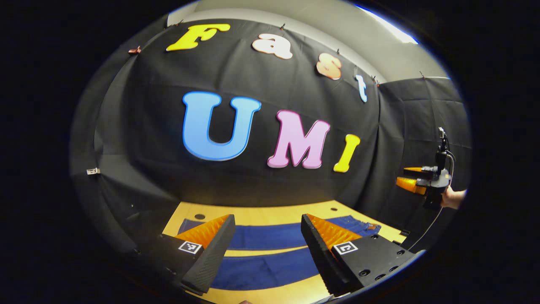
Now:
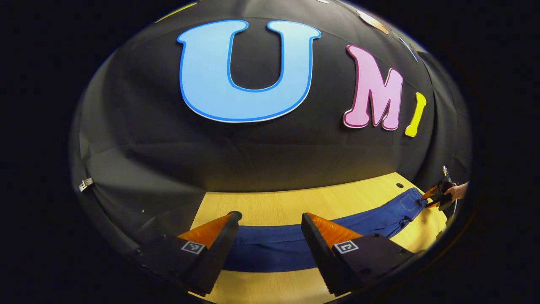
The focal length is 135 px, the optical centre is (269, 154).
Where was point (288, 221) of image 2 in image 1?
hidden
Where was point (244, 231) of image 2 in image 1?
hidden
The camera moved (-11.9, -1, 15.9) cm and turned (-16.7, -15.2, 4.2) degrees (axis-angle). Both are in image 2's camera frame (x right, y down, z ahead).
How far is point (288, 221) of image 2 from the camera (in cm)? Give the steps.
In image 1: hidden, so can't triangulate
Depth ≈ 37.7 cm
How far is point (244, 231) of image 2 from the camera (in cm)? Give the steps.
In image 1: hidden, so can't triangulate
Depth ≈ 32.6 cm
